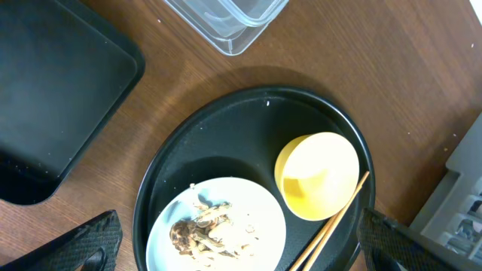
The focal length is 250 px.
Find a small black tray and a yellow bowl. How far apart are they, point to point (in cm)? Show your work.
Small black tray: at (228, 141), depth ≈ 32.3 cm
Yellow bowl: at (317, 168), depth ≈ 37.1 cm
Difference in the image plane ≈ 13.8 cm
Depth difference = 37.1 - 32.3 = 4.8 cm
Total distance = √(difference in the image plane² + depth difference²) = √(13.8² + 4.8²) = 14.6 cm
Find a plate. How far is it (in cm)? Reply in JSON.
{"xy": [231, 190], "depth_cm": 32.9}
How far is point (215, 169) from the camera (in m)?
0.323
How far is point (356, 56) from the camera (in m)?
0.375
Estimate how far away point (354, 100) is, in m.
0.385
